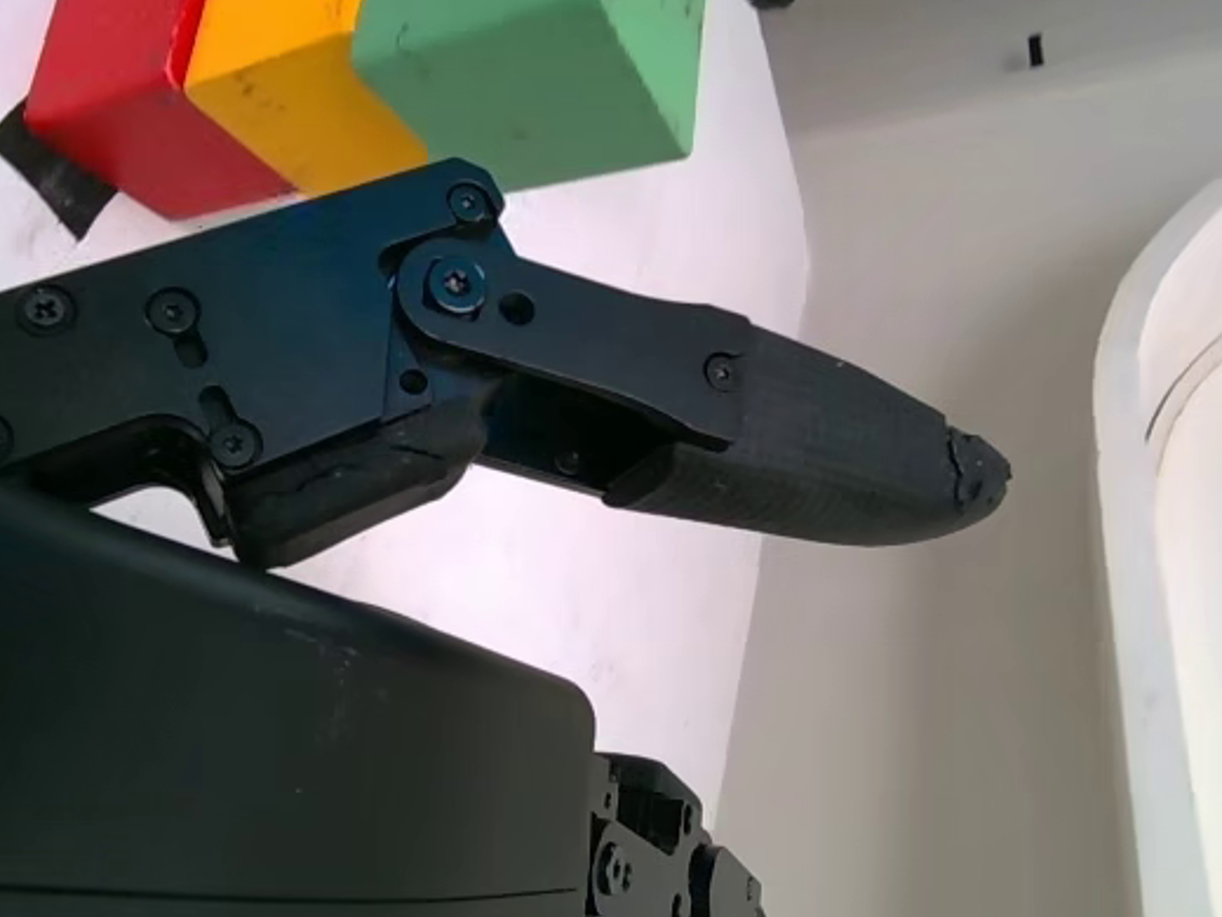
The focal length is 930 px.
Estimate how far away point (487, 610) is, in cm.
38.4
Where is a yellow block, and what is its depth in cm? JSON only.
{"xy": [276, 78], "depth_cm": 18.1}
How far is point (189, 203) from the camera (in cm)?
23.5
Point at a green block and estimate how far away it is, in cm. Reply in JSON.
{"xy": [532, 17], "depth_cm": 15.2}
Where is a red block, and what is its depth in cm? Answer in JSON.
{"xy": [109, 102], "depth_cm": 19.7}
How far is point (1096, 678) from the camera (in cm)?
87.5
